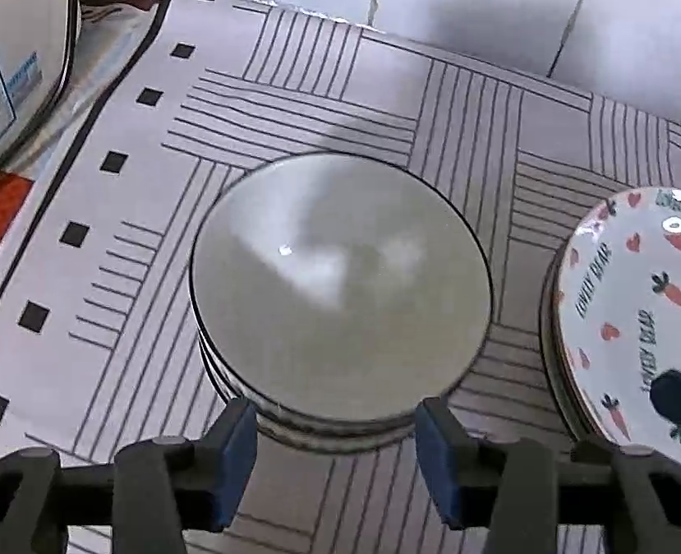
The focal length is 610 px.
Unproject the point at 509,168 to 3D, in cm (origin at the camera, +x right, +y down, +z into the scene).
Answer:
(11.5, -7.4, 40.3)

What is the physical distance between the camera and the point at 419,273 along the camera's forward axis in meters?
0.257

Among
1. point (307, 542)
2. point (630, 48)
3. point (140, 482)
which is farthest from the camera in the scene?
point (630, 48)

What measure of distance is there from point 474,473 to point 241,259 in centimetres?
15.7

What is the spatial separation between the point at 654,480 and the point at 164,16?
0.456 m

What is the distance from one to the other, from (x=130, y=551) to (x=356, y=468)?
24.0cm

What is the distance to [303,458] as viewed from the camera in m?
0.295

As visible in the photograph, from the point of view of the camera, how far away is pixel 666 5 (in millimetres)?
374

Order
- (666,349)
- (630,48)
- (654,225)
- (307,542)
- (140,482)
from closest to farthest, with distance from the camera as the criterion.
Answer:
(140,482) → (307,542) → (666,349) → (654,225) → (630,48)

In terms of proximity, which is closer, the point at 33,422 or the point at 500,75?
the point at 33,422

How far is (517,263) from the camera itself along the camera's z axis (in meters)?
0.365

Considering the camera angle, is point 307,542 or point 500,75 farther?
point 500,75

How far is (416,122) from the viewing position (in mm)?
412

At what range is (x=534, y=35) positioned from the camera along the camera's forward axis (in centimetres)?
43.4

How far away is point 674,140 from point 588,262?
0.643 feet

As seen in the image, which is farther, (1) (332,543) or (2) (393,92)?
(2) (393,92)

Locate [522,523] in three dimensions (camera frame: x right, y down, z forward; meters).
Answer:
(0.024, 0.033, 0.075)

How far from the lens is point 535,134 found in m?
0.421

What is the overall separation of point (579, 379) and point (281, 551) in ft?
0.539

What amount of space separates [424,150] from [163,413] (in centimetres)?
23.4

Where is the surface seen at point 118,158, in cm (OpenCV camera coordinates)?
(-14.1, -7.6, 37.0)

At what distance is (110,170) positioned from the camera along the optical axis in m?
0.365

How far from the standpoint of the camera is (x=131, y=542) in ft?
0.227
